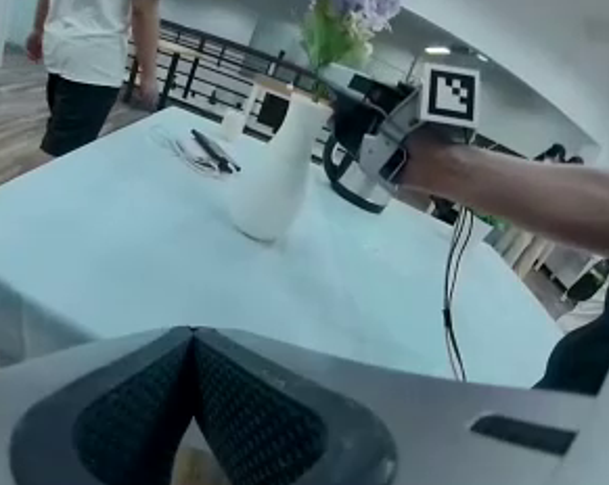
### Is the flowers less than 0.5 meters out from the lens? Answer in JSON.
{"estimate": true}

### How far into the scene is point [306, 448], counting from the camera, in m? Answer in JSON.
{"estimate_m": 0.07}

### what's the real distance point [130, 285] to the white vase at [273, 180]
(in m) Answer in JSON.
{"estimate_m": 0.22}

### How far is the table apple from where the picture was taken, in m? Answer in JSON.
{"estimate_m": null}

